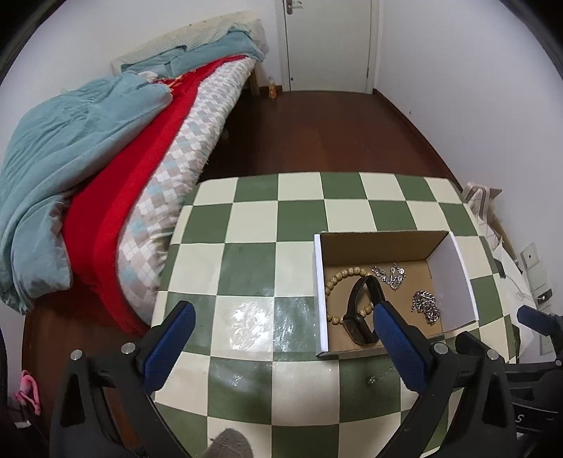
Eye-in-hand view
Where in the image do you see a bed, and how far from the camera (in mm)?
(106, 159), 388 millimetres
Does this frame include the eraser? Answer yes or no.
no
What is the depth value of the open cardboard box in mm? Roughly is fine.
approx. 201 millimetres
